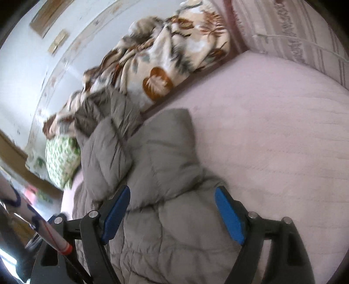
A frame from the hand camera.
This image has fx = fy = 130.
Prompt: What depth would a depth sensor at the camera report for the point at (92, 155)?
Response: 0.240 meters

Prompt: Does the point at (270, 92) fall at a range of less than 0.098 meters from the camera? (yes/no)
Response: No

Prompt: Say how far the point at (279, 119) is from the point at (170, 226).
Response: 0.257 meters

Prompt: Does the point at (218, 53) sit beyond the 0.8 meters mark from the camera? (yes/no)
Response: No

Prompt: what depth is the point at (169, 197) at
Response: 0.192 meters

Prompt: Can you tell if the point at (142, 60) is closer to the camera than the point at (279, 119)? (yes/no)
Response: No

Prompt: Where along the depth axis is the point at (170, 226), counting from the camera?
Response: 0.169 meters

